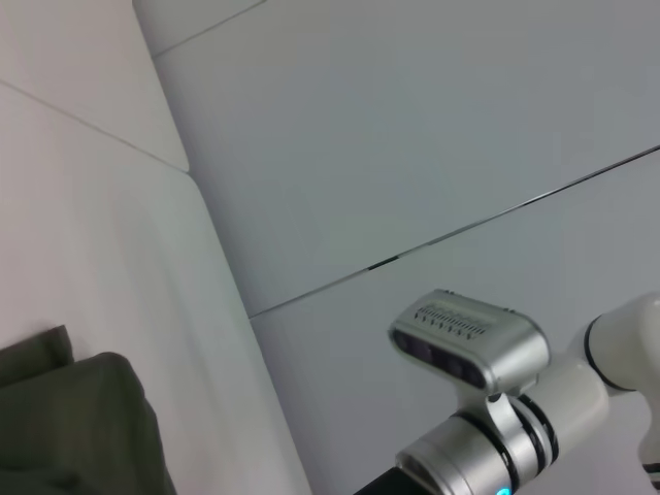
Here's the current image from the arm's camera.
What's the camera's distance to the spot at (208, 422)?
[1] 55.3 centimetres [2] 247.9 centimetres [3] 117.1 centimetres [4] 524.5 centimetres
[1] 55.3 centimetres
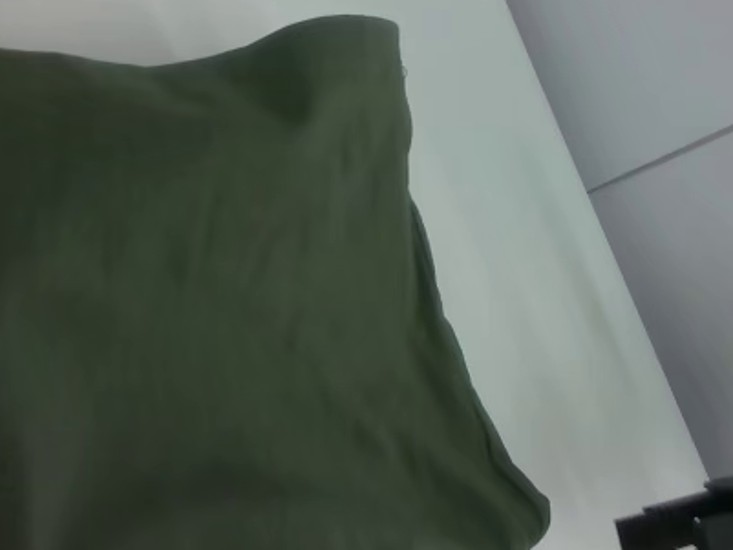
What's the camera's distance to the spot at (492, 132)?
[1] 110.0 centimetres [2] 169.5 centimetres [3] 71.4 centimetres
[3] 71.4 centimetres
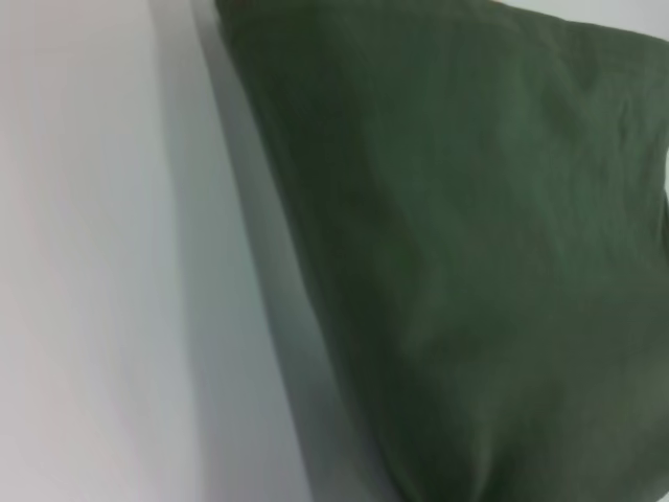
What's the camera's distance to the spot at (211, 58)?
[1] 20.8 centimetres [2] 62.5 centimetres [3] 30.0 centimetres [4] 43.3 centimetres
[1] 20.8 centimetres
